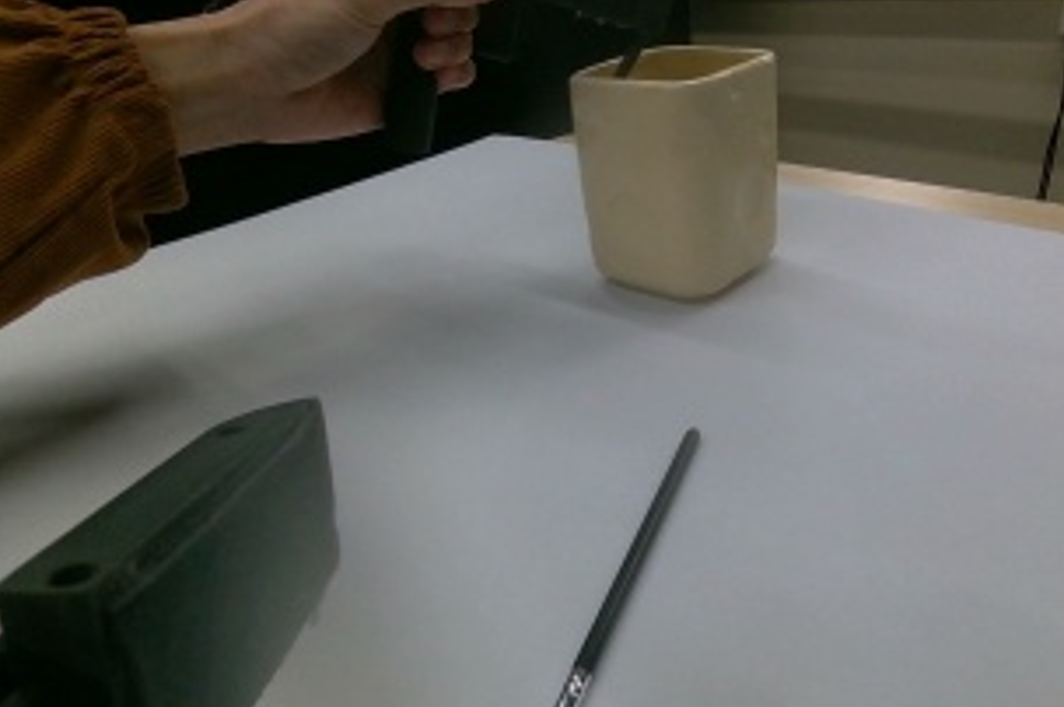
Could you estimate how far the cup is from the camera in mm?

336 millimetres

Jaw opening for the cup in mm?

97 millimetres

